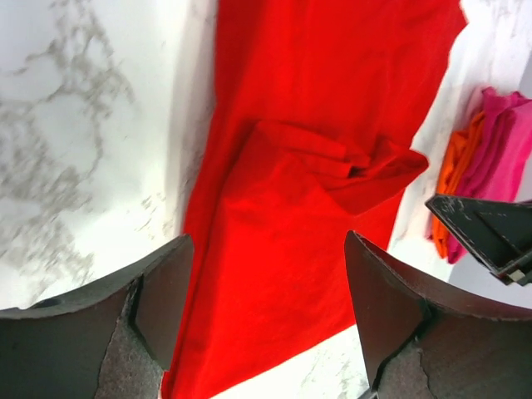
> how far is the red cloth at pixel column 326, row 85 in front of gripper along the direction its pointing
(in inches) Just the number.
4.6
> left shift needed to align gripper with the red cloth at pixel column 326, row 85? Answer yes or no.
no
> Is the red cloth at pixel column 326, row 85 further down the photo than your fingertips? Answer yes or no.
no
